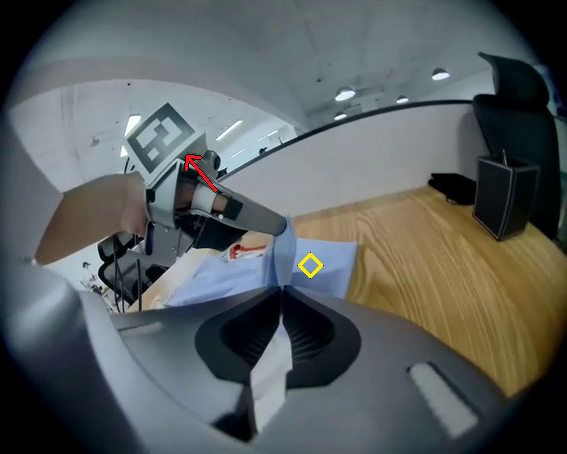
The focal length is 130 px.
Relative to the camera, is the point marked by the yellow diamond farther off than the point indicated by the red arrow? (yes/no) Yes
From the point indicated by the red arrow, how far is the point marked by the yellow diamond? Around 234 mm
